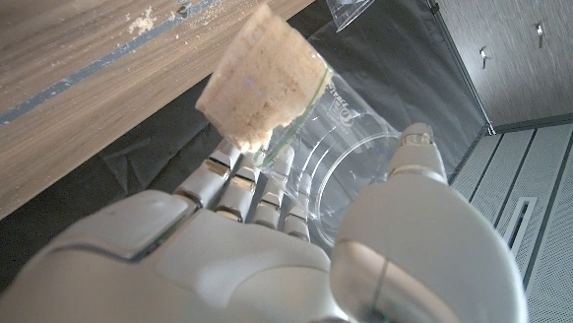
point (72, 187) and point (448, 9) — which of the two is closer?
point (72, 187)

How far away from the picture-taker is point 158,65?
13.34 inches

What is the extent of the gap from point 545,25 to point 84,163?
2.471 meters

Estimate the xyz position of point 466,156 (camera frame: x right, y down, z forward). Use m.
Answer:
(0.802, -0.021, 0.964)

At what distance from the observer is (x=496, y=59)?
168.4 centimetres

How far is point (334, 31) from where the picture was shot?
2.372 feet

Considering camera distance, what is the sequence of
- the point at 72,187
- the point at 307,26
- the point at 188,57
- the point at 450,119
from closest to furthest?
1. the point at 188,57
2. the point at 72,187
3. the point at 307,26
4. the point at 450,119

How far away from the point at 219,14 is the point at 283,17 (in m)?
0.314

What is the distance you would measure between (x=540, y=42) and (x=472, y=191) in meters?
1.017

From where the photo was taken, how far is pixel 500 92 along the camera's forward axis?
1.781m

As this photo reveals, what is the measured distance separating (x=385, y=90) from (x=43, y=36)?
83.4 cm

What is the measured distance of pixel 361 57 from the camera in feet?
2.487

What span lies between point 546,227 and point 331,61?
5.123 feet

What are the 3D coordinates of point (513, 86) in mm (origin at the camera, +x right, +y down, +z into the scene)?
(1777, -542, 1711)

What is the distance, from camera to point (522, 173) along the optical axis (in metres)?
1.525

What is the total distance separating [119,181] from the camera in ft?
1.563

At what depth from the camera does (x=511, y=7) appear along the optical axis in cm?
149.5

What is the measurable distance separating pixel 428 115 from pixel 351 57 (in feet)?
1.331

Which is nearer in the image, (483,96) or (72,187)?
(72,187)

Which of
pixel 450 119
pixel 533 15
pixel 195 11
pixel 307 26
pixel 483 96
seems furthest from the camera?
pixel 483 96

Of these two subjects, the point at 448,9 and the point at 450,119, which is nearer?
the point at 450,119

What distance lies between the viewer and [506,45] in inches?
63.31

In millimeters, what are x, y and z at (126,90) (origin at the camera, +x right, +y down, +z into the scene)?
(-234, -96, 330)
